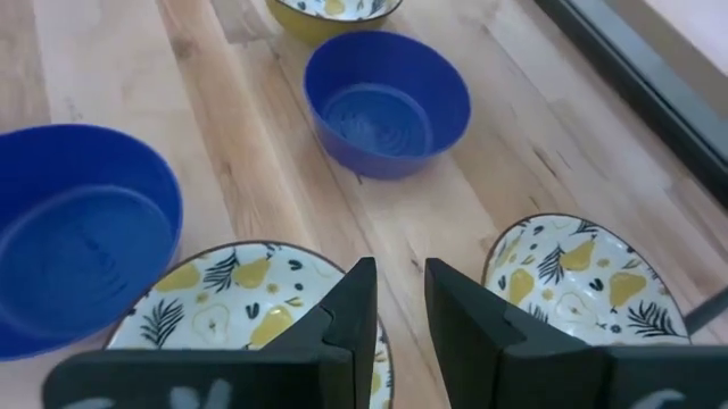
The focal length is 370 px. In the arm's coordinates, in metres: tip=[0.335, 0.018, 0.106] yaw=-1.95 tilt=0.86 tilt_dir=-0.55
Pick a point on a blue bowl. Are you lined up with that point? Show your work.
Blue bowl: pixel (92, 199)
Spot straight below the gripper: (343, 330)
Offset right in the picture ≈ -0.154 m
Offset up in the picture ≈ 0.070 m
Picture right, in the arm's axes = (cos(yaw), sin(yaw)) = (cos(-1.95), sin(-1.95)) = (-0.370, -0.929)
Picture up, in the arm's axes = (-sin(yaw), cos(yaw)) = (0.929, -0.370)
Move = offset right × picture right + offset up × picture up = -0.154 × (-0.370, -0.929) + 0.070 × (0.929, -0.370) = (0.122, 0.117) m
Goal = tip + move = (0.335, 0.018) + (0.122, 0.117) = (0.457, 0.135) m
Distance to move = √(0.122² + 0.117²) = 0.169 m
Lined up (within 0.02 m)? 0.169 ≥ 0.02, so no
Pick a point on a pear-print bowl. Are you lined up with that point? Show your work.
Pear-print bowl: pixel (314, 18)
Spot straight below the gripper: (343, 330)
Offset right in the picture ≈ -0.035 m
Offset up in the picture ≈ 0.209 m
Picture right, in the arm's axes = (cos(yaw), sin(yaw)) = (cos(-1.95), sin(-1.95)) = (-0.370, -0.929)
Picture up, in the arm's axes = (-sin(yaw), cos(yaw)) = (0.929, -0.370)
Move = offset right × picture right + offset up × picture up = -0.035 × (-0.370, -0.929) + 0.209 × (0.929, -0.370) = (0.207, -0.045) m
Goal = tip + move = (0.335, 0.018) + (0.207, -0.045) = (0.542, -0.027) m
Distance to move = √(0.207² + (-0.045)²) = 0.212 m
Lined up (within 0.02 m)? 0.212 ≥ 0.02, so no
